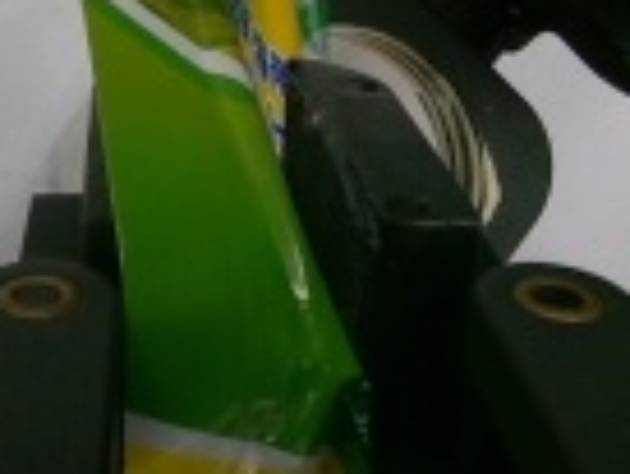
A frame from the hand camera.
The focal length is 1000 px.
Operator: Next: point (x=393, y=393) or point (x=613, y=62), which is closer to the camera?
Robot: Point (x=393, y=393)
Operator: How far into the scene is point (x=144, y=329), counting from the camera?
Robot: 86 millimetres
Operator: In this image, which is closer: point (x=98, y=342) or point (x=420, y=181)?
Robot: Point (x=98, y=342)
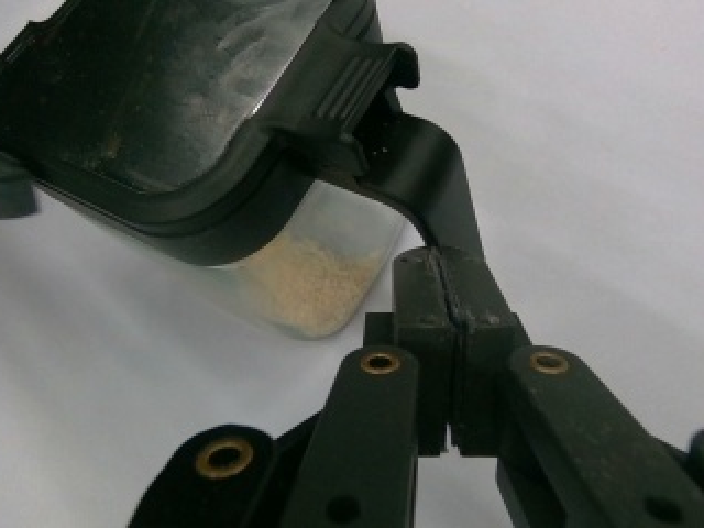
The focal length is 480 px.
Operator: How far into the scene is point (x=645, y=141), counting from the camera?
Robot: 158 millimetres
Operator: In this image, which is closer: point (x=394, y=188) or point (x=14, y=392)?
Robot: Point (x=394, y=188)
